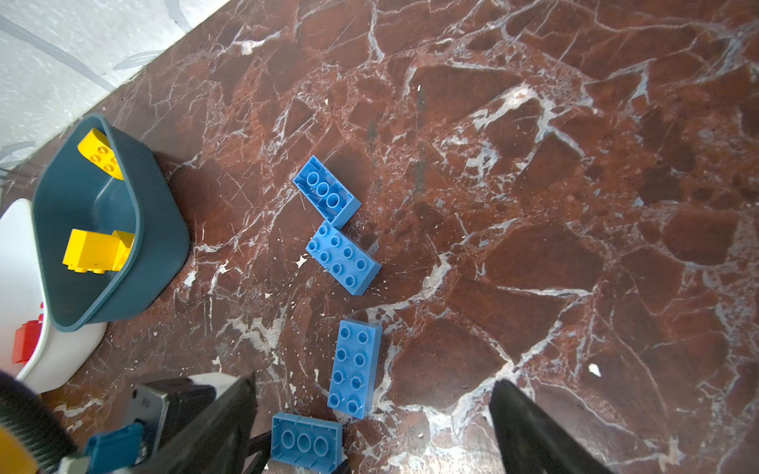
If the camera panned right, would the dark teal tub near 83,200's distance from the centre of the view grow?
Yes

To make the centring error on the white tub near 64,349 worse, should the camera be rotated right or left?
Right

Which side should I shove the dark teal tub near 83,200 from, right or left, so it slides out of the frame across the closer side edge?
Right

